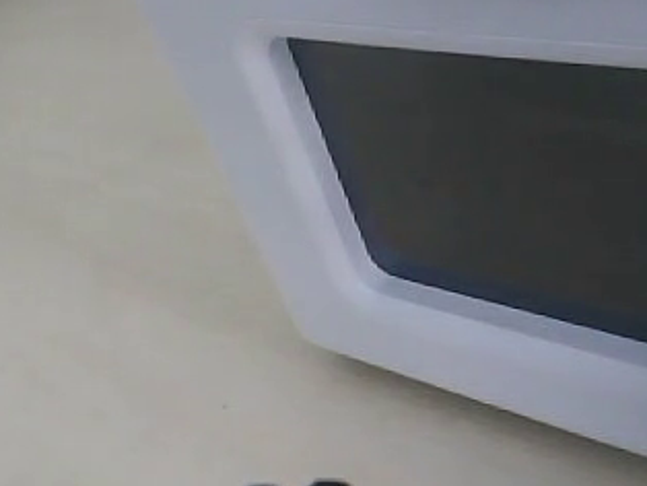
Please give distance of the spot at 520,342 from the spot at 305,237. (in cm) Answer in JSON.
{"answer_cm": 9.4}
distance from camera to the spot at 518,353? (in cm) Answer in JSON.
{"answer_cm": 38.5}
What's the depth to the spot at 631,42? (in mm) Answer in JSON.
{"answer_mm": 256}
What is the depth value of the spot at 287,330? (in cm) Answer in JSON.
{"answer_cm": 53.0}
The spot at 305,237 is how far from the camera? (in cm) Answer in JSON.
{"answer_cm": 40.8}
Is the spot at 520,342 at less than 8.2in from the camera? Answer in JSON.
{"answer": false}
